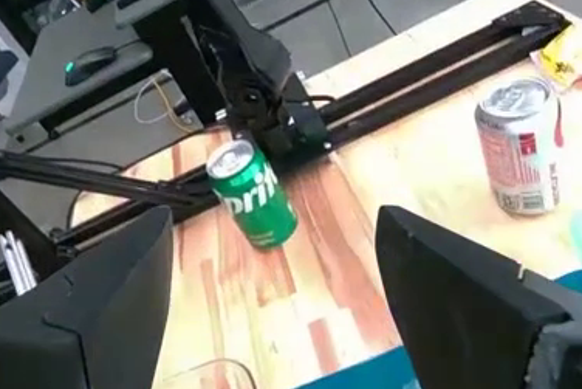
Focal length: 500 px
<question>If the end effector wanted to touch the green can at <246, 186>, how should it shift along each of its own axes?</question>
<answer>Right 2mm / down 169mm / forward 372mm</answer>
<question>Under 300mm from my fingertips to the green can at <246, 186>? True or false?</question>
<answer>False</answer>
